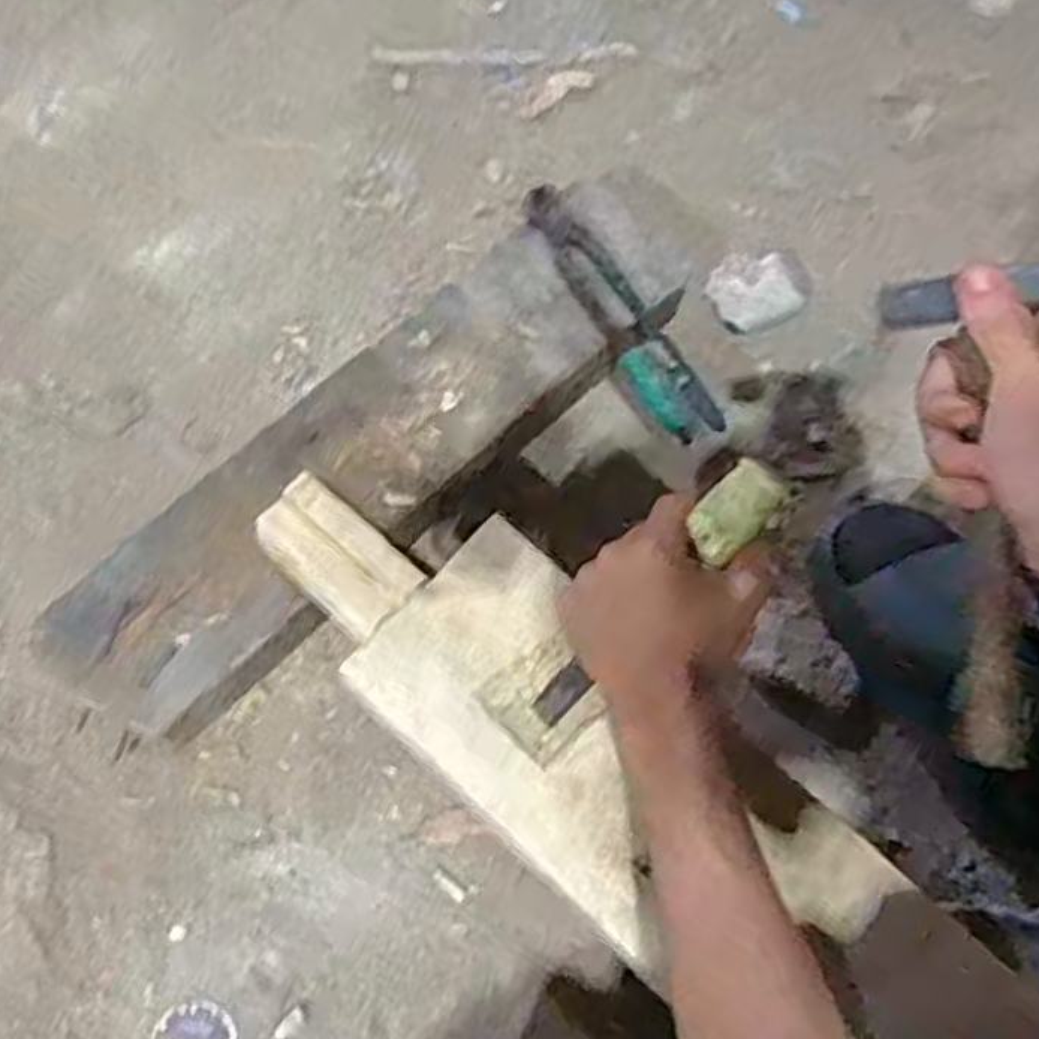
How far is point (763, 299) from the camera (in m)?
0.764
